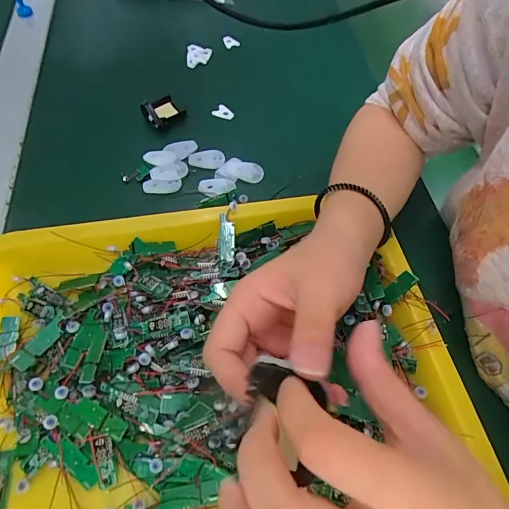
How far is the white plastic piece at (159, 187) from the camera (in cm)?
36.9
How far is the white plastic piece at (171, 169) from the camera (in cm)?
37.3
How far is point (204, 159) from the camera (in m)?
0.384
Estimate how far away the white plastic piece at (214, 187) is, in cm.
37.3
